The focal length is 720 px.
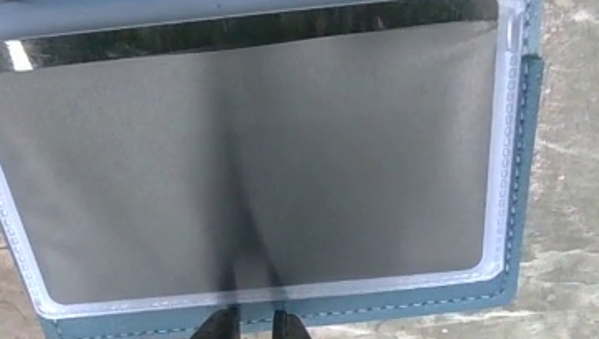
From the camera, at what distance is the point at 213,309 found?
0.473ft

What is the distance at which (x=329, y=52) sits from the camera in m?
0.12

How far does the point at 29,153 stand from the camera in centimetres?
12.5

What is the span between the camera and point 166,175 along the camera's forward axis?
5.01 inches

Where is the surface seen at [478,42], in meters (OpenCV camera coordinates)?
(0.029, -0.020, 0.117)

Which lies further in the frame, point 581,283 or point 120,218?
point 581,283

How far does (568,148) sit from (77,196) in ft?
0.31

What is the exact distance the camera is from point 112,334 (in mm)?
148

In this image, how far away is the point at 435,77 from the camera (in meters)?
0.12

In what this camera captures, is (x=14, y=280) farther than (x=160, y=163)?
Yes

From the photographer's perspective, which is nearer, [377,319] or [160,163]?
[160,163]

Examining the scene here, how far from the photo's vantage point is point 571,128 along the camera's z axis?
0.14m

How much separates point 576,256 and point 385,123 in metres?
0.06

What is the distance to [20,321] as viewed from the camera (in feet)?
0.51

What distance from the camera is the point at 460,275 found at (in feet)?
0.46

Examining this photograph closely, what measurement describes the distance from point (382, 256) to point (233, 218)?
3.0cm

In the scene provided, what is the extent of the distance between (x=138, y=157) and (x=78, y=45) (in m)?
0.02

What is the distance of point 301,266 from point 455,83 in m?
0.04

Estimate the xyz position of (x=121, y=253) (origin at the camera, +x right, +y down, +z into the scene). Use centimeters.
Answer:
(-3.4, 1.6, 13.6)

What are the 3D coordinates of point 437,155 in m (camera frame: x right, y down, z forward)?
(0.024, -0.002, 0.127)
